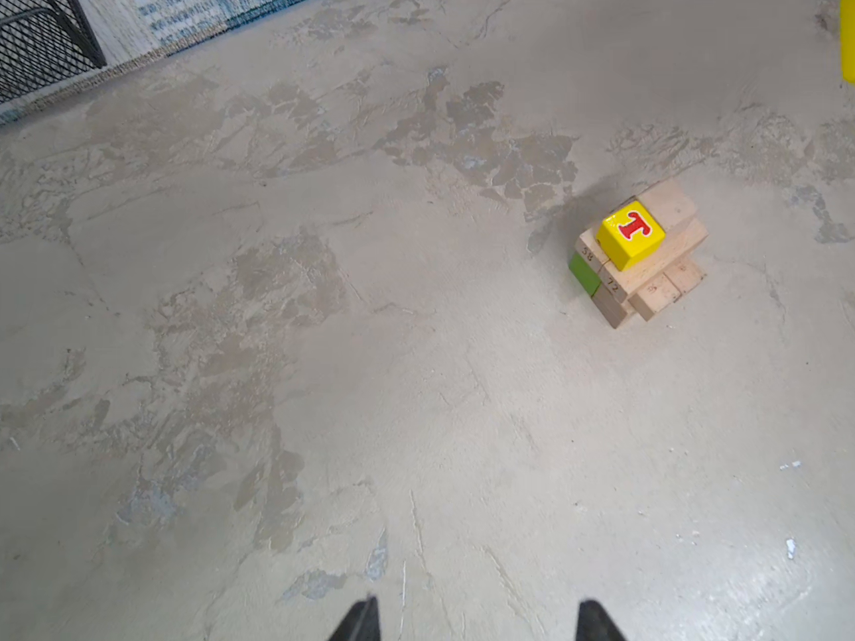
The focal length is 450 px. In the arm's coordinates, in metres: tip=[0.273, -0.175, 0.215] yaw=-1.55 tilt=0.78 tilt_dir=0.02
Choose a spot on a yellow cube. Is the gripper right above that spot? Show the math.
Yellow cube: pixel (629, 234)
Going straight down, the gripper lands at: (475, 516)
Offset right in the picture ≈ 0.096 m
Offset up in the picture ≈ 0.155 m
Picture right, in the arm's axes = (cos(yaw), sin(yaw)) = (cos(-1.55), sin(-1.55)) = (0.021, -1.000)
Picture up, in the arm's axes = (-sin(yaw), cos(yaw)) = (1.000, 0.021)
Move = offset right × picture right + offset up × picture up = 0.096 × (0.021, -1.000) + 0.155 × (1.000, 0.021) = (0.157, -0.093) m
Goal = tip + move = (0.273, -0.175) + (0.157, -0.093) = (0.430, -0.268) m
Distance to move = √(0.157² + (-0.093)²) = 0.182 m
Lined up (within 0.02 m)? 0.182 ≥ 0.02, so no
